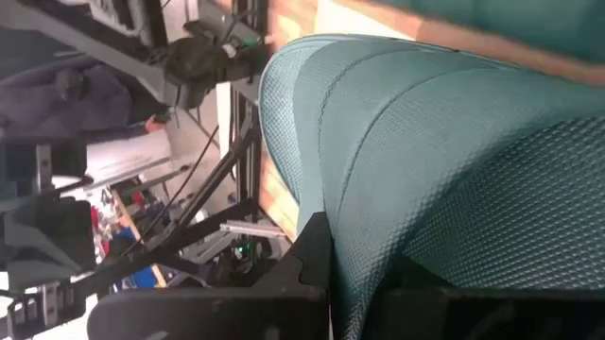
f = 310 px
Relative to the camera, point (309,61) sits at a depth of 14 centimetres.
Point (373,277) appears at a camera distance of 6 centimetres.
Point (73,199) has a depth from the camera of 27 centimetres.
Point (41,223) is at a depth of 24 centimetres.
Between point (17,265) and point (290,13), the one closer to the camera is point (17,265).
